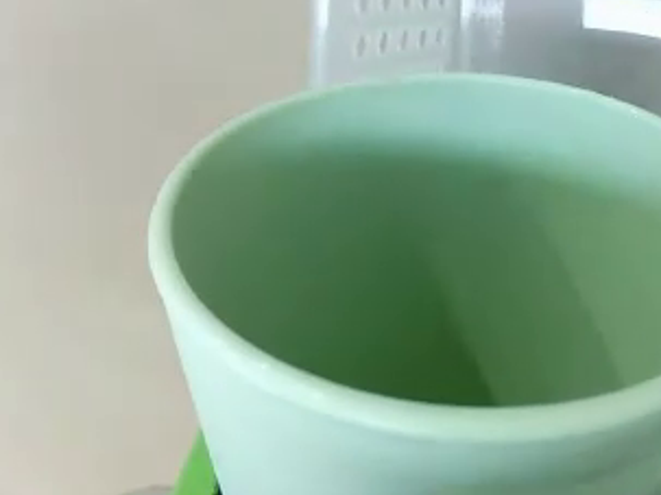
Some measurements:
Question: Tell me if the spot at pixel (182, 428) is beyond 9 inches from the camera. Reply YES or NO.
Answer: YES

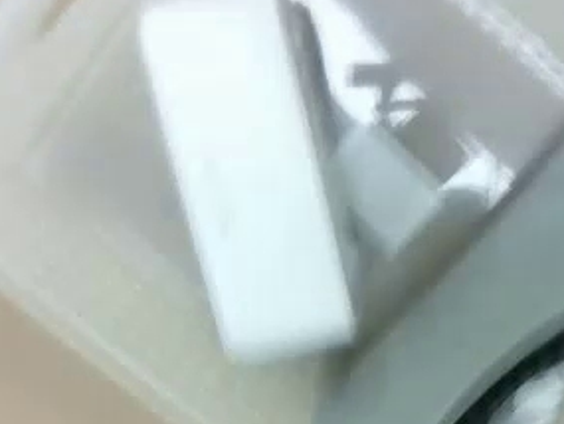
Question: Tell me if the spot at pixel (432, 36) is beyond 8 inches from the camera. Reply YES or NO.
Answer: YES

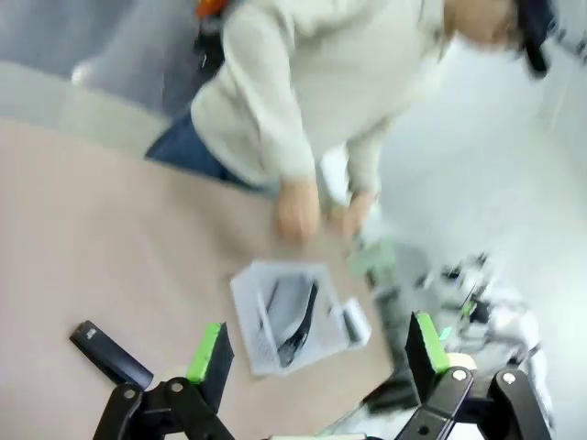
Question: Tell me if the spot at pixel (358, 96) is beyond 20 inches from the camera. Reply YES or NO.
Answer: YES

